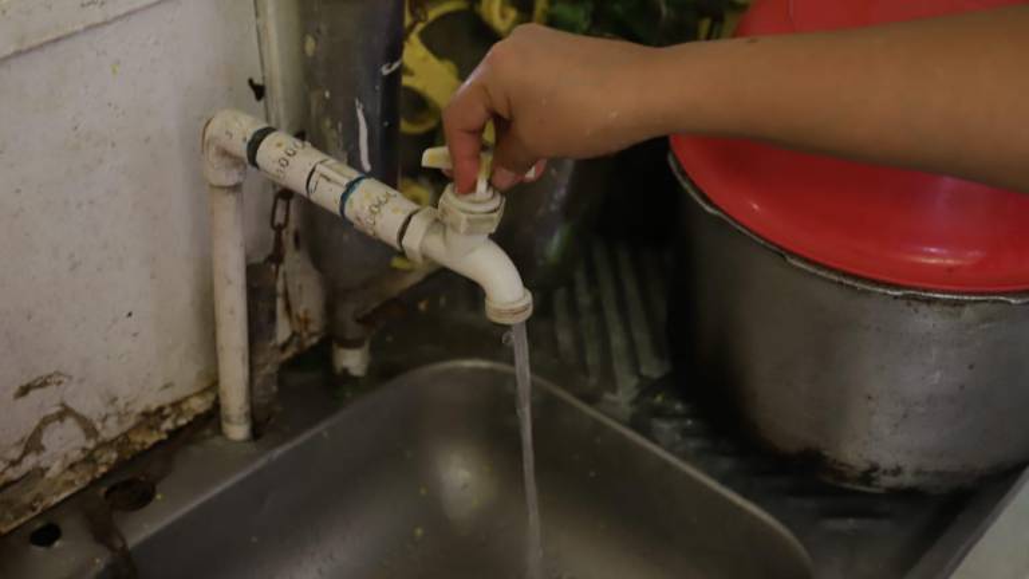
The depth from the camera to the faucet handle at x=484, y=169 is 105.8 centimetres.
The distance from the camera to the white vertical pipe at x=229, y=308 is 122.0 centimetres.
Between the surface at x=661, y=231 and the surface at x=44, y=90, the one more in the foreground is the surface at x=44, y=90.
